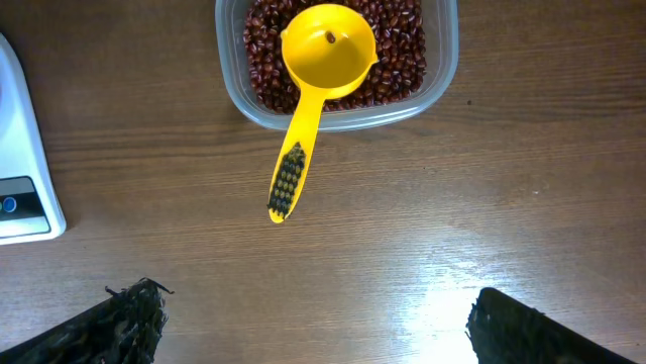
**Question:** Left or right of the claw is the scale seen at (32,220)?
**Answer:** left

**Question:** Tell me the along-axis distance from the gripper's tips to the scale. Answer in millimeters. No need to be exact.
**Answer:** about 185 mm

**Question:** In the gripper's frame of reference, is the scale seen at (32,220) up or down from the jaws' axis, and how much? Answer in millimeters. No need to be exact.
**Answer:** 87 mm down

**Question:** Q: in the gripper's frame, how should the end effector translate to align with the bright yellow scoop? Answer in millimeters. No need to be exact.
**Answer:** 5 mm to the right, 68 mm up

